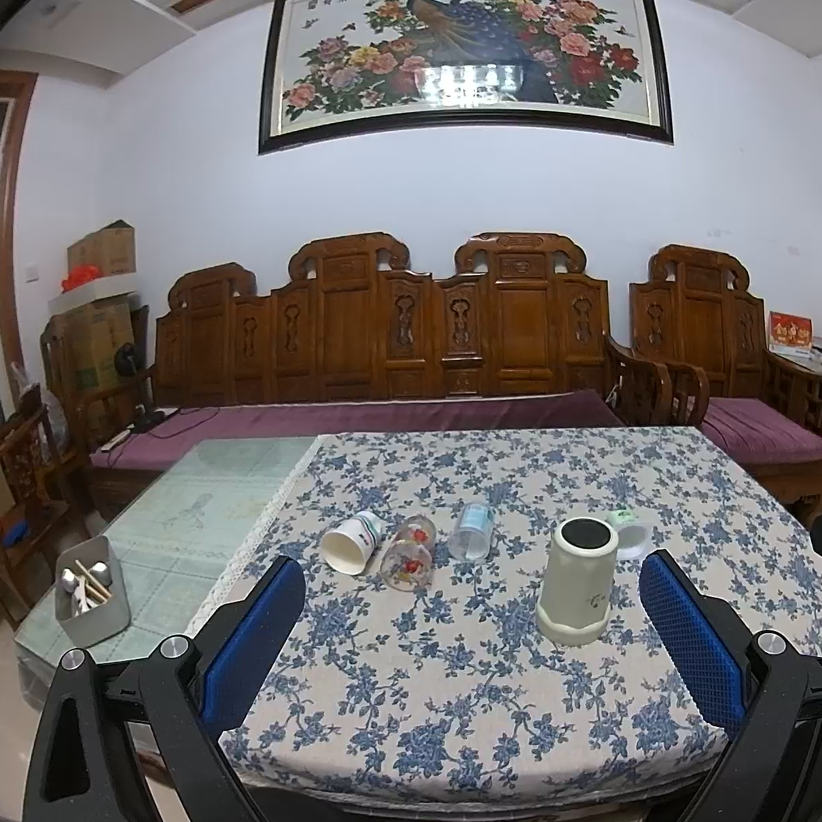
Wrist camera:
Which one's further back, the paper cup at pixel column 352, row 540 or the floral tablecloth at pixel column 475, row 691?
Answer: The paper cup.
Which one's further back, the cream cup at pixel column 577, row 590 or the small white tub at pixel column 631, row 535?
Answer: The small white tub.
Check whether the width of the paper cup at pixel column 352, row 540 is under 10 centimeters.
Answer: Yes.
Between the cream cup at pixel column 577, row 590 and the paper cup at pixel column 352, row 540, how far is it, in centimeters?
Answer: 30 centimeters.
